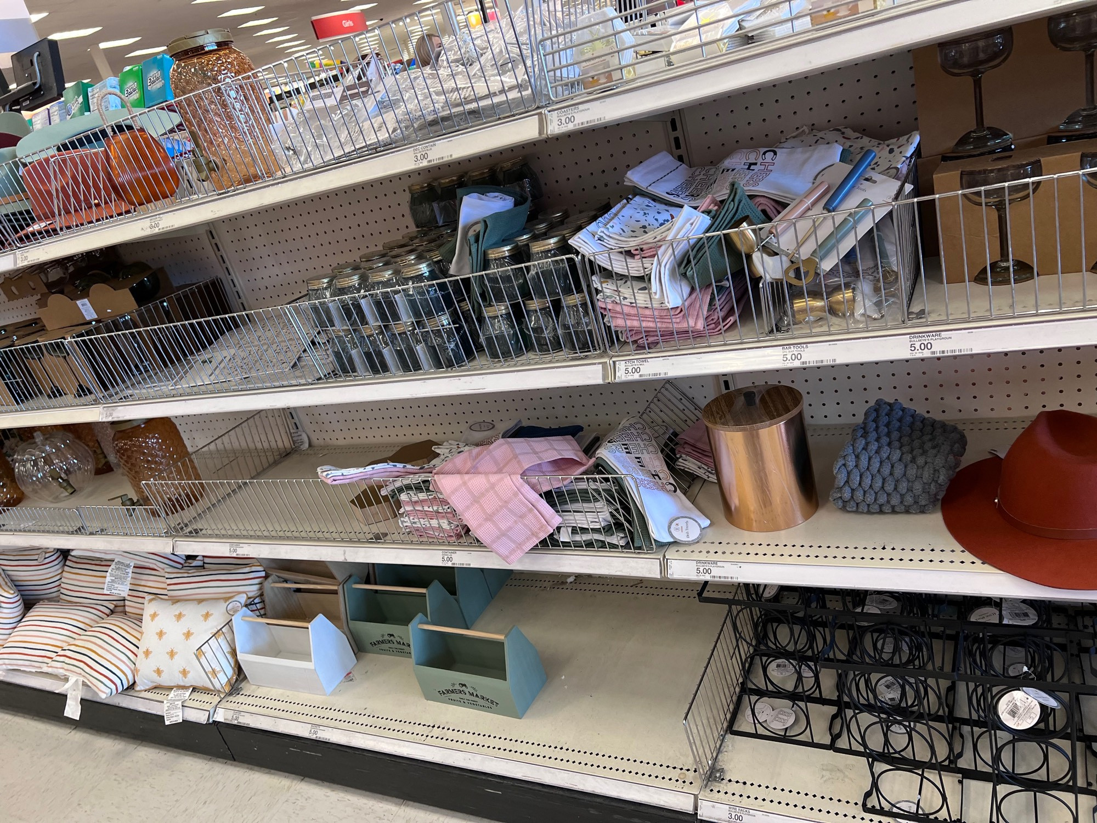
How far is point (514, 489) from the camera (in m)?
1.472
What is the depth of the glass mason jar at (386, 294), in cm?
143.8
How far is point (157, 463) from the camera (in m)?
2.176
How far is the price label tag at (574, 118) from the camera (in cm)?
111.4
